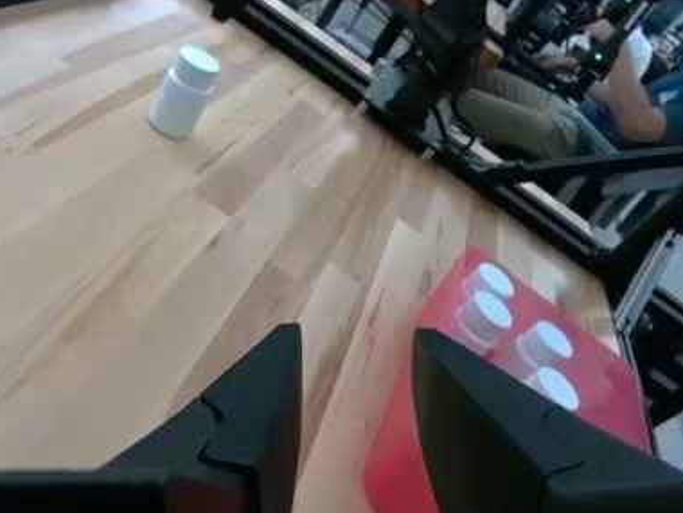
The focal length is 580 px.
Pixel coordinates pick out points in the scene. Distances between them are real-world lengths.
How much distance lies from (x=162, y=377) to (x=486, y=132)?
7.068 feet

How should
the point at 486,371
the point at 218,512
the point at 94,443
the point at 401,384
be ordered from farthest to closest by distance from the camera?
1. the point at 401,384
2. the point at 94,443
3. the point at 486,371
4. the point at 218,512

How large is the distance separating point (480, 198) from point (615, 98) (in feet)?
5.318

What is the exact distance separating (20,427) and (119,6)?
0.506 m

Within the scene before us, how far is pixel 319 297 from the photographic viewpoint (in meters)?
0.462

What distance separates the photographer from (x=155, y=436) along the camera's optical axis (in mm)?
65

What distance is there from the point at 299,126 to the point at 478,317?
1.059ft

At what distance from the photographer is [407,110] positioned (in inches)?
30.98

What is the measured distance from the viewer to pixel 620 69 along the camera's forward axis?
208.0 centimetres

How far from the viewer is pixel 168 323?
0.361 meters

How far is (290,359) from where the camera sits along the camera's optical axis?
8.9 centimetres

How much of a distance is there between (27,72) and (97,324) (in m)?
0.251

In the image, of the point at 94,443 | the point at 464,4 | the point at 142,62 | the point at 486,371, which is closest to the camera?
the point at 486,371

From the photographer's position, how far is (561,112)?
2.245m

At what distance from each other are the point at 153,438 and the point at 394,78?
2.593ft

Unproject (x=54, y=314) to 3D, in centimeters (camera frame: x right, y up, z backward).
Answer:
(-16.2, -3.2, -32.0)

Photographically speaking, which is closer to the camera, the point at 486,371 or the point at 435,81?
the point at 486,371

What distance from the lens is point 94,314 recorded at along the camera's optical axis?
0.334 metres

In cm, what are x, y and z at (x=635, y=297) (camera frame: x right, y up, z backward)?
(38.4, -5.4, -78.0)

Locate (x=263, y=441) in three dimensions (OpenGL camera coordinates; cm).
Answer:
(-0.9, -2.1, -6.4)

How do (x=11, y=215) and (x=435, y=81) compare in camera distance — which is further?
(x=435, y=81)

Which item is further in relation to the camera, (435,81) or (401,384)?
(435,81)

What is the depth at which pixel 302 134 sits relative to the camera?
64.5 centimetres
